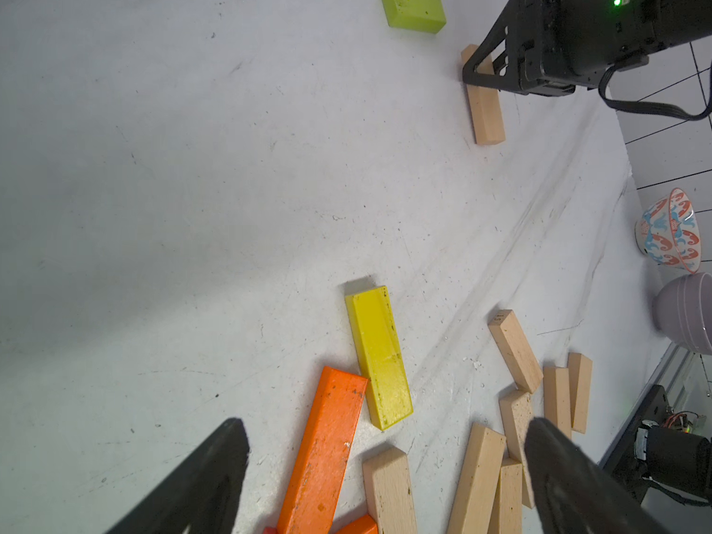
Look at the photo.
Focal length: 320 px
(1) Along the gripper's pointing direction, how far is the fingertip plane from the lime-green block at [412, 5], in centimetres?
Solution: 27.9 centimetres
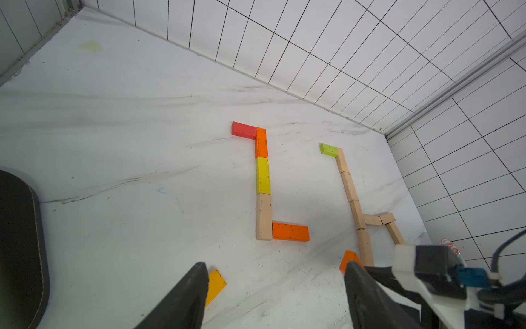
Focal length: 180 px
(2) Along the gripper's pointing direction, how far is the fingertip plane from the plain wooden block at [263, 209], in centimetres?
Solution: 24.2 centimetres
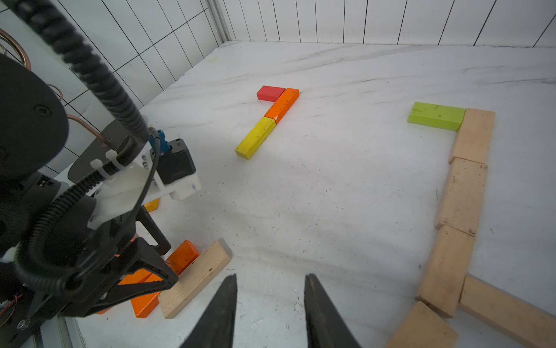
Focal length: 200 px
(3) Along the gripper's pointing direction, how far is the fingertip plane from the yellow block at [248, 146], in centimetres?
Solution: 26.0 centimetres
